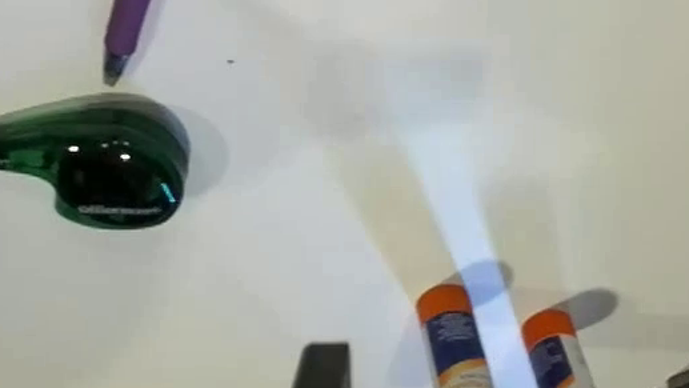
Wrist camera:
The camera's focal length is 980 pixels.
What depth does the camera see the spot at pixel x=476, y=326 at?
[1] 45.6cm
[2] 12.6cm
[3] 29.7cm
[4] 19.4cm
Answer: 1
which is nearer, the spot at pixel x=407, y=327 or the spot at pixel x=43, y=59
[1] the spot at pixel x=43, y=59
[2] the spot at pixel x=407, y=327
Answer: 1
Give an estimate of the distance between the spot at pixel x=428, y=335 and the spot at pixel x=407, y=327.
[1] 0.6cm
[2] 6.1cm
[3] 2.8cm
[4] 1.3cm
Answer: 3
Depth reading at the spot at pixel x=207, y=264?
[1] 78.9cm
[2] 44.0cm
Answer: 2
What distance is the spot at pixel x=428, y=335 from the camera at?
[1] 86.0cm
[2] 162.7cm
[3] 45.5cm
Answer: 3
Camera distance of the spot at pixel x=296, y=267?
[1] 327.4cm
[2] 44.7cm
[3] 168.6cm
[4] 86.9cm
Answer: 2
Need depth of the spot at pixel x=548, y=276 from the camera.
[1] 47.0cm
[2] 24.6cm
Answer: 1
